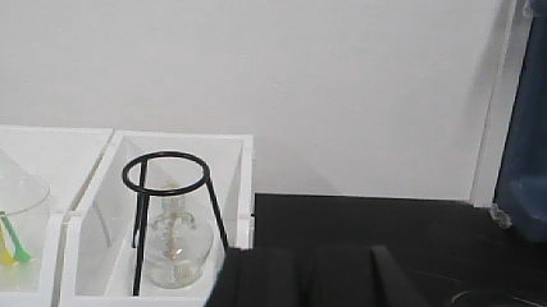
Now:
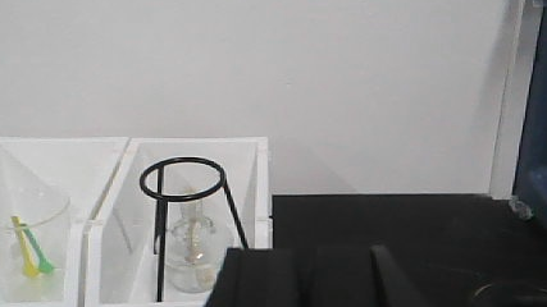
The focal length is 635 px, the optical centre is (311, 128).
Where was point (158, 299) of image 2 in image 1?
[134, 293]
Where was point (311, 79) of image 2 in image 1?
[299, 79]
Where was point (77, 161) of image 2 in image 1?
[59, 151]
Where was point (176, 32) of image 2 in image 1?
[165, 25]
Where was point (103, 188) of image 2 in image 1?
[83, 179]
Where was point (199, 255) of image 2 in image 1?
[178, 250]
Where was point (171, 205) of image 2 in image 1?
[152, 199]
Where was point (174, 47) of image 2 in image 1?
[163, 40]
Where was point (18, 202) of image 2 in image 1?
out of view
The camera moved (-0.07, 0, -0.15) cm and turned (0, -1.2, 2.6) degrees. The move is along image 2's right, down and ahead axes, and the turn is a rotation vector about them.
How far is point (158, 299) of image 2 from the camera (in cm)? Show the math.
In image 1: (134, 293)
Lens distortion: small
Corrected for the turn = (134, 293) rotated by (0, 1.2, -2.6) degrees = (156, 300)
Shift in x = 156 - 158 = -2 px, too small to triangulate
Depth ≈ 58.8 cm
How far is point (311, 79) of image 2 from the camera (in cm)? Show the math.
In image 1: (299, 79)
Lens distortion: small
Corrected for the turn = (299, 79) rotated by (0, 1.2, -2.6) degrees = (310, 79)
Shift in x = 310 - 311 = -1 px, too small to triangulate
Depth ≈ 76.3 cm
